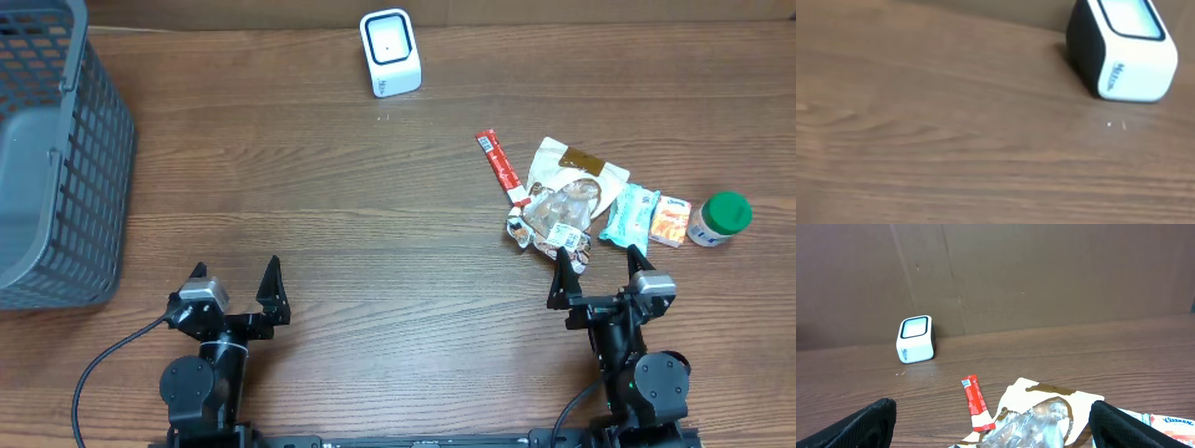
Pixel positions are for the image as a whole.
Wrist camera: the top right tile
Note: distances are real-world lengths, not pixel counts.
What is the distance between point (x=919, y=15) and point (x=897, y=193), measured point to point?
Answer:
29.3 cm
Pick the farther one: point (x=844, y=180) or point (x=919, y=15).
Answer:
point (x=919, y=15)
What's the camera depth reading for point (x=949, y=223)?
Answer:
31.5 cm
